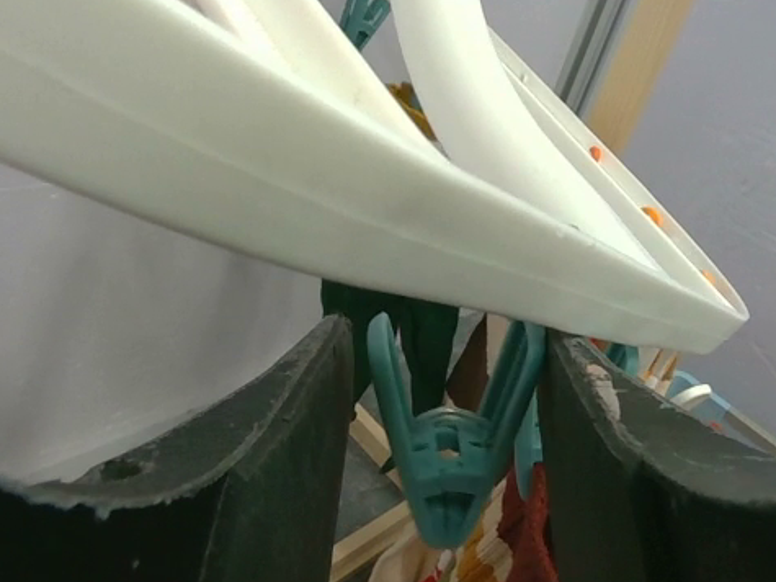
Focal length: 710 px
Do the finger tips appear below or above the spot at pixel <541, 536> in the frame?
Above
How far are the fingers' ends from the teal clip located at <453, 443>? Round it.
Around 1 in
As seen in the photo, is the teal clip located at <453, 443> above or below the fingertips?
Below
